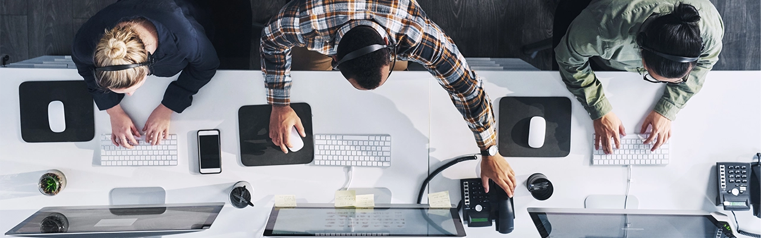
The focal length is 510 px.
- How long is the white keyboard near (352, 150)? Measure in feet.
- 0.8 feet
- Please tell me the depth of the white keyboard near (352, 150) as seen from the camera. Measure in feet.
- 5.7 feet
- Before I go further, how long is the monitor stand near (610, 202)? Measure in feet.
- 0.6 feet
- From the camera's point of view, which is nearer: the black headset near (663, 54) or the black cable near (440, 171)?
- the black headset
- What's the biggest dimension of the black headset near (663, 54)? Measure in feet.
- 0.6 feet
